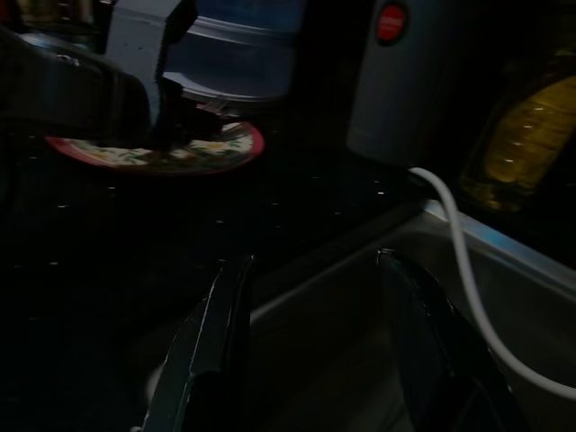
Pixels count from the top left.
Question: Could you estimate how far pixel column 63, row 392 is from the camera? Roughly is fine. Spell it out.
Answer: Sixteen centimetres.

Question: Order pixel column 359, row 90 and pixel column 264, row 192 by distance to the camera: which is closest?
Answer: Pixel column 264, row 192.

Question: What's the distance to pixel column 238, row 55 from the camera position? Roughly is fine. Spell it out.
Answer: Fifty-two centimetres.

